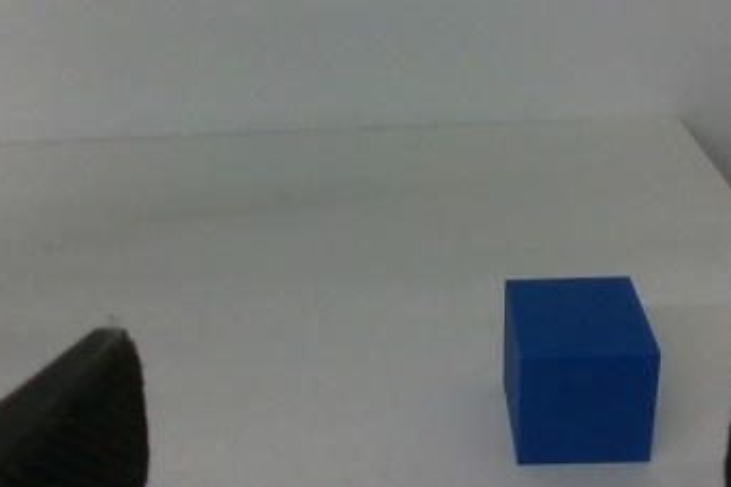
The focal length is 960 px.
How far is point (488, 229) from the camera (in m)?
0.530
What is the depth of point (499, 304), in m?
0.463
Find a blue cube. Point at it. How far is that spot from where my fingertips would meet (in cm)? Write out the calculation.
Where the fingertips would meet: at (432, 410), depth ≈ 11.9 cm
Blue cube: at (580, 370), depth ≈ 34.1 cm
Ahead = object depth - fingertip depth = 34.1 - 11.9 = 22.2 cm
Right of the fingertips ≈ 6.6 cm
Down from the fingertips ≈ 4.6 cm
Total distance = sqrt(ahead^2 + right^2 + down^2) = sqrt(22.2^2 + 6.6^2 + 4.6^2) = 23.6 cm
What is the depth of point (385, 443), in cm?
37.8
